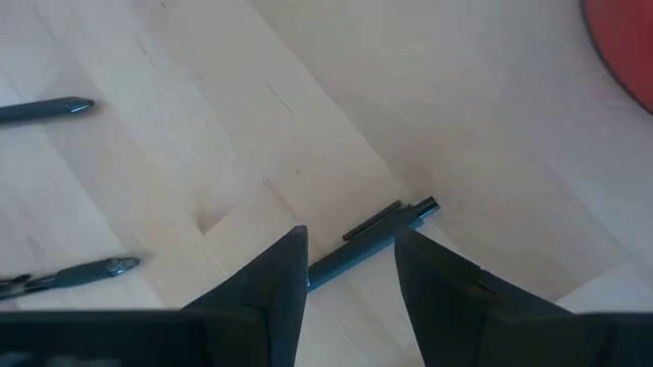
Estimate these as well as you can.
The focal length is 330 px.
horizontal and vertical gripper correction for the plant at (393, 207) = not in frame
